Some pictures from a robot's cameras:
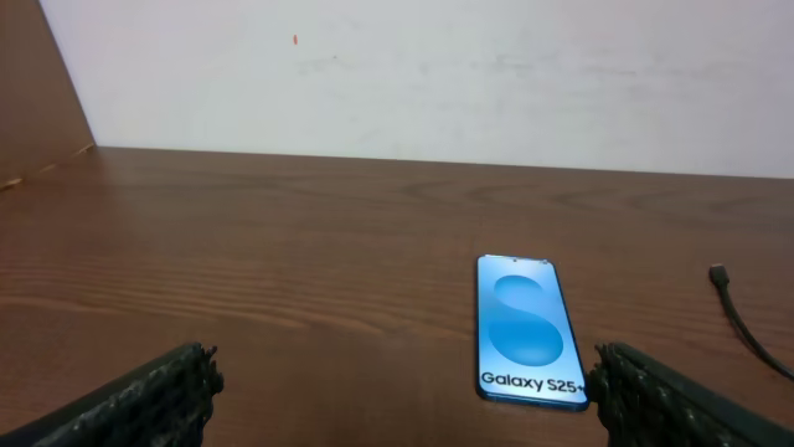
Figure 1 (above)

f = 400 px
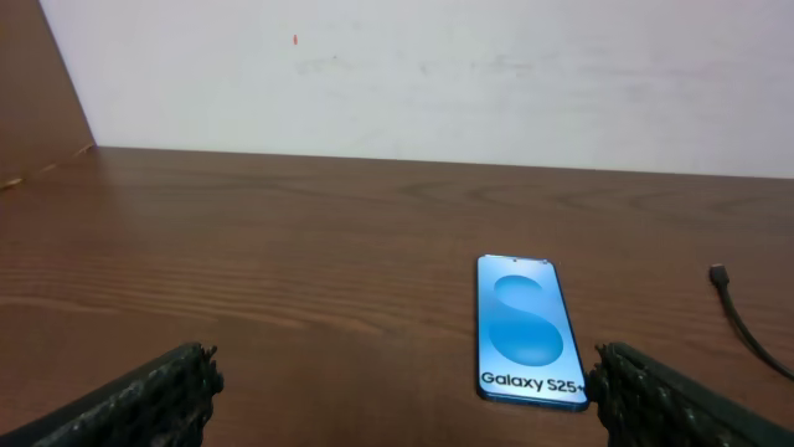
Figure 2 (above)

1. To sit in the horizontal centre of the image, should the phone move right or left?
Left
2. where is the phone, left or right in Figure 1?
Right
